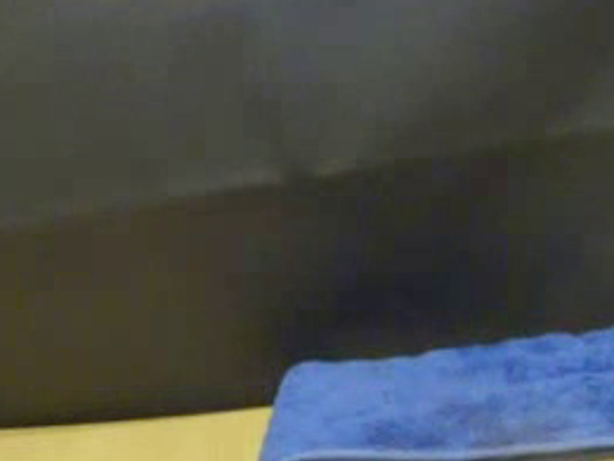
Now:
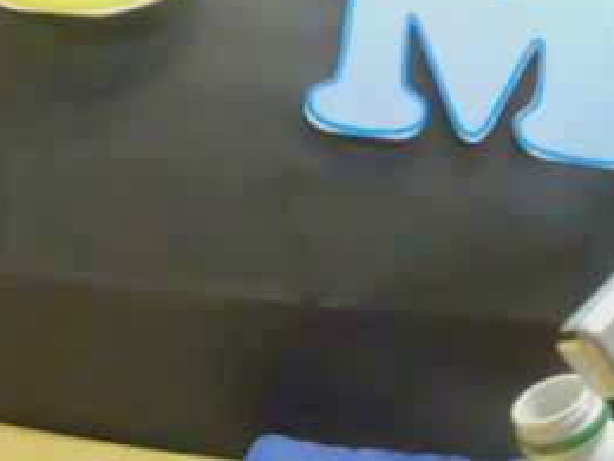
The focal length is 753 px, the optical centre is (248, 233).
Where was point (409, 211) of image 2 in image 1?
[395, 25]
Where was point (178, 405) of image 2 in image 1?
[183, 350]
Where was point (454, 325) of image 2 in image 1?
[510, 154]
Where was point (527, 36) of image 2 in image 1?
out of view
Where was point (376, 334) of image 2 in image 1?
[409, 202]
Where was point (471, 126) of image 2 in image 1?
out of view
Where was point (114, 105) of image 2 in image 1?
out of view
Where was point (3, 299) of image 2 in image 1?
out of view
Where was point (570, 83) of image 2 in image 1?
out of view
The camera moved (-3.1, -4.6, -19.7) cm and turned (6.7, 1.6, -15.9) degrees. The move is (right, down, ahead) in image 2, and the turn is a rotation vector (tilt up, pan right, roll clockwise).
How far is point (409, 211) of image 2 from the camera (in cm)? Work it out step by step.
In image 1: (395, 25)
Lens distortion: too large to triangulate
Depth ≈ 73.5 cm
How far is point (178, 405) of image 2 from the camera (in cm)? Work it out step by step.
In image 1: (183, 350)
Lens distortion: too large to triangulate
Depth ≈ 75.0 cm
